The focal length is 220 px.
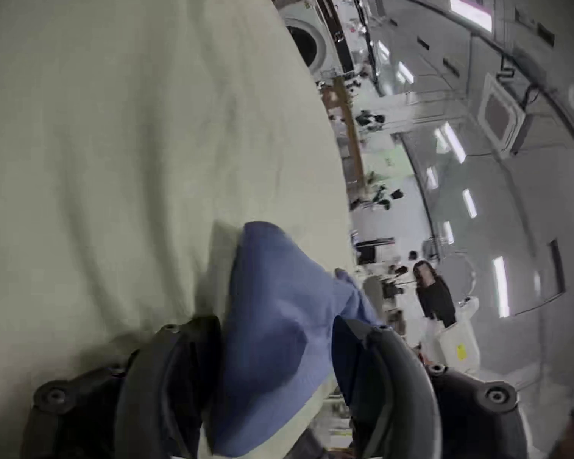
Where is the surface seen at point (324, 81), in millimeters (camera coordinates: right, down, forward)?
(280, -1035, 1272)

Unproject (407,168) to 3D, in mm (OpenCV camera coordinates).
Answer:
(3011, -1471, 4711)

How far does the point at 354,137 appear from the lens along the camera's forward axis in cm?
173.4

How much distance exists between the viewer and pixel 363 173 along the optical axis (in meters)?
2.21

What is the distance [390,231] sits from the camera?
4.72 metres

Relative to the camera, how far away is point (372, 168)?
5.03 meters

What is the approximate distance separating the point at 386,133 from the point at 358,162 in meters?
5.50

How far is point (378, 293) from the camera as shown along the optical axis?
342.7cm

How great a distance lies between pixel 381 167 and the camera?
498.3 centimetres

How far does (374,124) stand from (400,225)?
236.4 cm

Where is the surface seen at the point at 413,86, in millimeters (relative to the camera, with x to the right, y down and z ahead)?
(4351, -4744, 5402)

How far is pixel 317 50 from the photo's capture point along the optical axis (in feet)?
3.42

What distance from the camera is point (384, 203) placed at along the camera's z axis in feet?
13.22

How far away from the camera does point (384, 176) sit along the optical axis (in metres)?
4.84
